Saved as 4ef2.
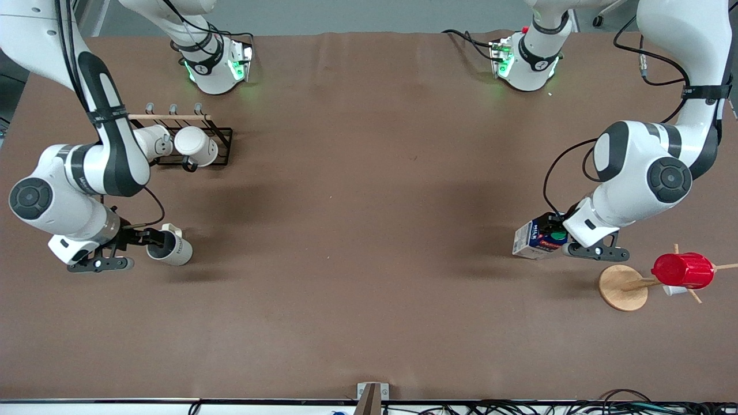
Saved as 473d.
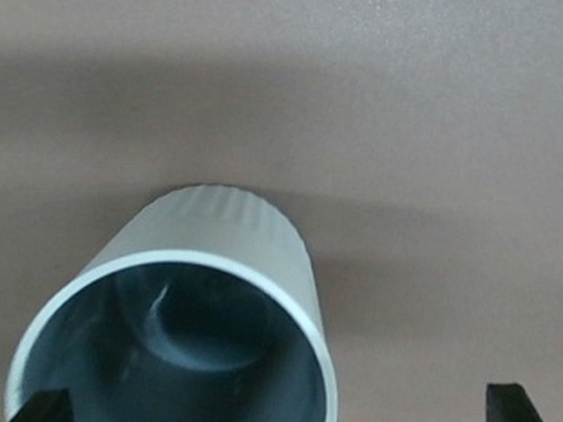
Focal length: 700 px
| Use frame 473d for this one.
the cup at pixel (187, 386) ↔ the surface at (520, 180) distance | 14.3 cm. |
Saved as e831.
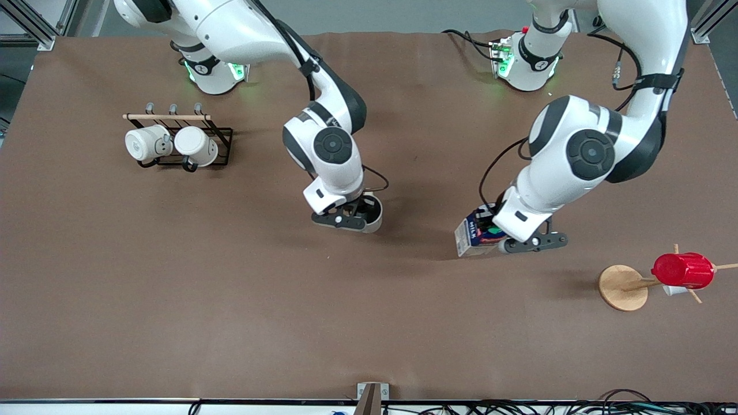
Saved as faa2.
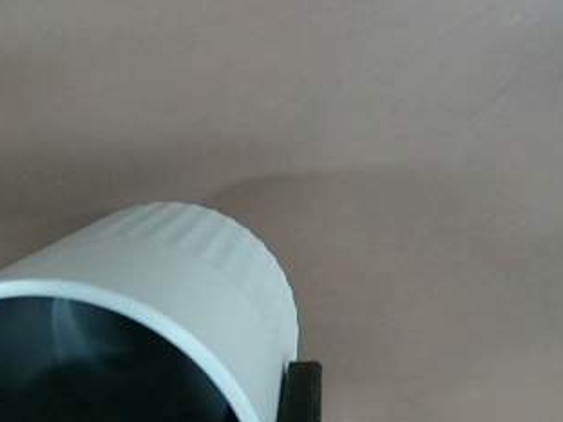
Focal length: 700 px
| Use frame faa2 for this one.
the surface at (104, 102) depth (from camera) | 25.2 cm. |
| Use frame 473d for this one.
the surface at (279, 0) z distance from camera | 24.5 cm. |
